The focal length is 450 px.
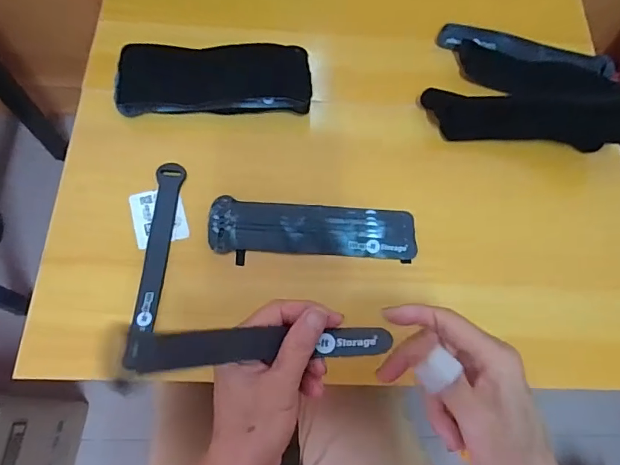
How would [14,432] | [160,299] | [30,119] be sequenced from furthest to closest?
1. [30,119]
2. [14,432]
3. [160,299]

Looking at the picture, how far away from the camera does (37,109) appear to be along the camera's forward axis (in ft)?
2.81

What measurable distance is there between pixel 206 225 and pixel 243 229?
0.04m

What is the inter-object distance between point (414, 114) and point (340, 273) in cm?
19.7

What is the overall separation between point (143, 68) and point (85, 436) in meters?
0.70

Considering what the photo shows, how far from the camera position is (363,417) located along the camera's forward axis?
0.47 m

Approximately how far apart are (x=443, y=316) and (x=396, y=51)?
378 millimetres

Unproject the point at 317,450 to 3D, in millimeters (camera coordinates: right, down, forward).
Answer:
(9, 239, 492)

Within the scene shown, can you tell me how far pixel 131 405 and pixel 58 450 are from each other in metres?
0.18

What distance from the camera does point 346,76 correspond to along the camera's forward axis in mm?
516

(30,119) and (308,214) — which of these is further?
(30,119)

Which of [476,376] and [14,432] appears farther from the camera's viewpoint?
[14,432]

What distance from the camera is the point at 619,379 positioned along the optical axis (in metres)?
0.47

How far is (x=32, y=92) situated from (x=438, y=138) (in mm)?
755

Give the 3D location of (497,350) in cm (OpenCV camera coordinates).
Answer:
(11.2, 7.1, 26.9)

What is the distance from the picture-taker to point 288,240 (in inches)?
17.41

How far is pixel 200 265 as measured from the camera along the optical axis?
42.4 cm

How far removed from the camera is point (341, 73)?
518mm

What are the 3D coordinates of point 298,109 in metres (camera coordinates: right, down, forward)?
(-0.012, -0.134, 0.488)

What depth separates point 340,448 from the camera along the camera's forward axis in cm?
47.2

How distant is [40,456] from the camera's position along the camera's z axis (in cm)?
67.9

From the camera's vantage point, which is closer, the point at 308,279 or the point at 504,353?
the point at 504,353

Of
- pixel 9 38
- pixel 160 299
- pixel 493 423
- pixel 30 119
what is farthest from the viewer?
pixel 30 119
